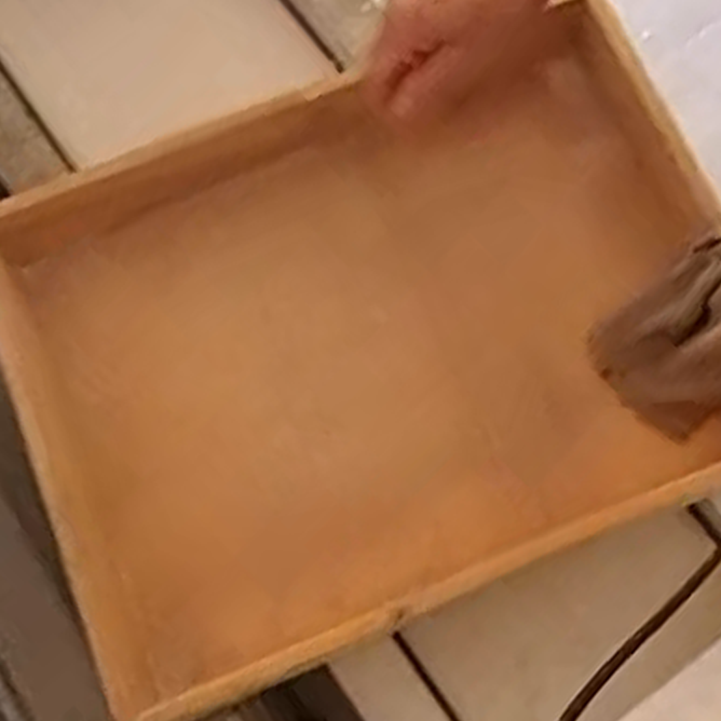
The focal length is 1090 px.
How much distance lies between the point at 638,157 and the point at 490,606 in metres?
0.38

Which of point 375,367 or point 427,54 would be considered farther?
point 375,367

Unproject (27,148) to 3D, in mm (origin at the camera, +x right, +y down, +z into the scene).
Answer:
(-283, -180, 937)

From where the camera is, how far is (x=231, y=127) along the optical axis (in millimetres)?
842

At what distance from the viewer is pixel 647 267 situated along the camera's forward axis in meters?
0.87

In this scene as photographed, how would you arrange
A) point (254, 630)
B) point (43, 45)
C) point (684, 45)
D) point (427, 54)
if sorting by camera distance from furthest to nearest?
point (684, 45)
point (43, 45)
point (254, 630)
point (427, 54)

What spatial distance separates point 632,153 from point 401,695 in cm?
46.3

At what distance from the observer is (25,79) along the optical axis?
1.01 meters

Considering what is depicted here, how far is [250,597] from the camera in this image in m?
0.81

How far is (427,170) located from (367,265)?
9.2 centimetres

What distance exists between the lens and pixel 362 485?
84.4 centimetres

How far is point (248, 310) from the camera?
86.0cm

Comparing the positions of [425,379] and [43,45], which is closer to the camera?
[425,379]

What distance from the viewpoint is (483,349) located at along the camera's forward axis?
87.1 centimetres

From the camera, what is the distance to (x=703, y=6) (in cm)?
167.3

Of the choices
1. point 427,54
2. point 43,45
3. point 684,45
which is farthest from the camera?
point 684,45

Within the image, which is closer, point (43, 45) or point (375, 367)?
point (375, 367)

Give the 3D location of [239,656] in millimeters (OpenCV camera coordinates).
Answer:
(-88, 215, 799)

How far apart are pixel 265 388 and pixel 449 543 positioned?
7.34 inches

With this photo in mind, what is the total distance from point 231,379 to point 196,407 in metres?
0.04

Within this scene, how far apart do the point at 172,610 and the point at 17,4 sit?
0.56 m

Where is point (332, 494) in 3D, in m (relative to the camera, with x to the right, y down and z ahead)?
(-0.021, 0.103, 0.842)

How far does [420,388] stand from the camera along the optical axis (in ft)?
2.84
